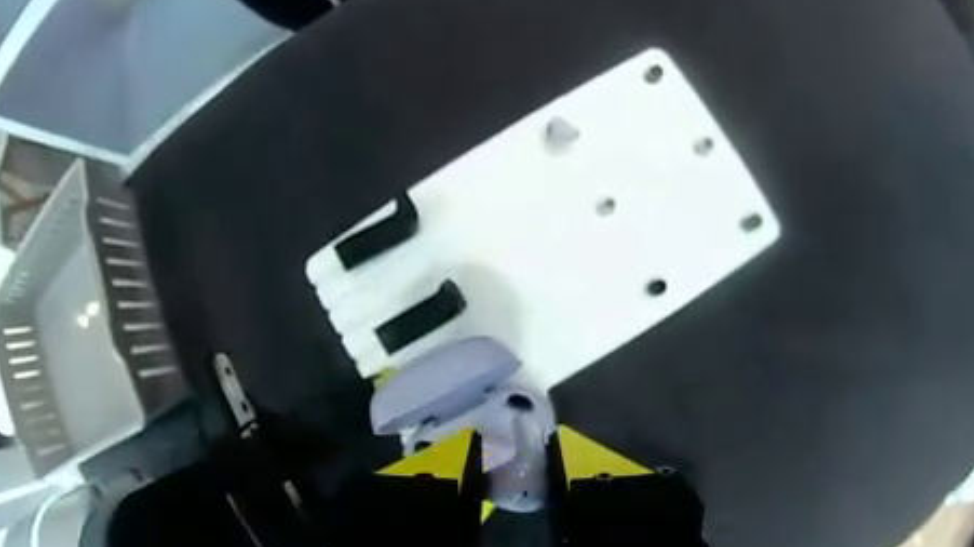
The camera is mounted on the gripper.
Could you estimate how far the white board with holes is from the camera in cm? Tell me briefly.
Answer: Its depth is about 28.7 cm.
